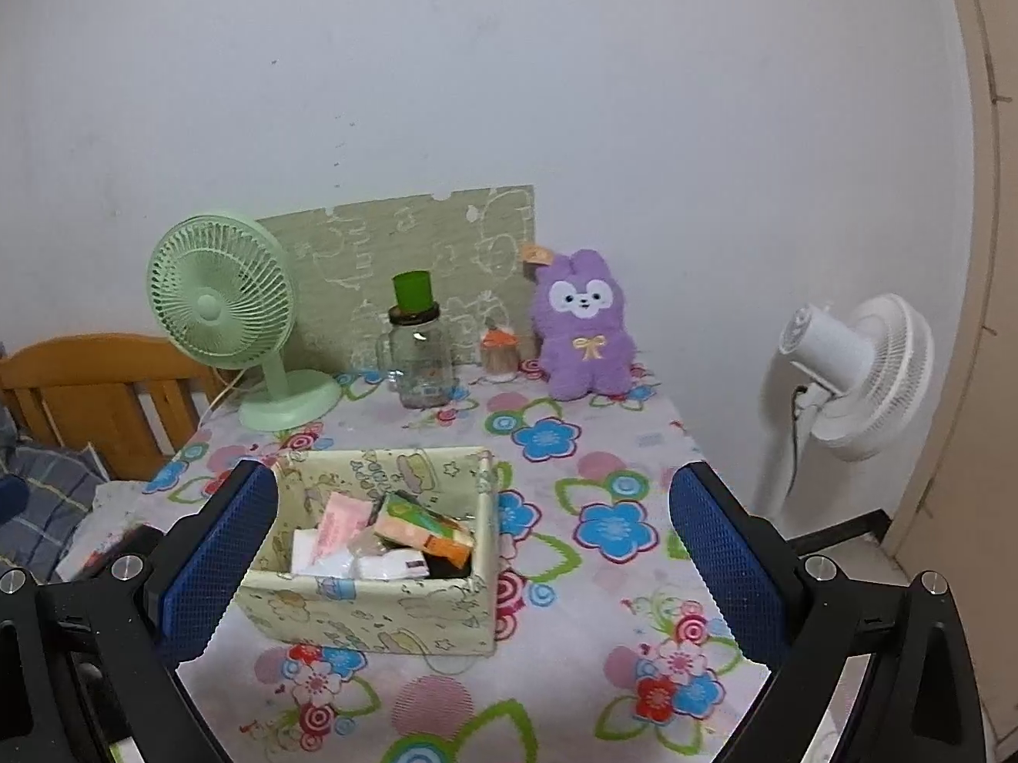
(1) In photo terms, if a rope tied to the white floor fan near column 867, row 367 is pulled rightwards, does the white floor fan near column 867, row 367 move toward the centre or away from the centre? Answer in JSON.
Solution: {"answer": "away from the centre"}
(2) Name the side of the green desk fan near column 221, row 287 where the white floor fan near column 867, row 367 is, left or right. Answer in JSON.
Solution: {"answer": "right"}
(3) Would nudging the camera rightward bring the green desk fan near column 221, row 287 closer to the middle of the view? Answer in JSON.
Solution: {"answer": "no"}
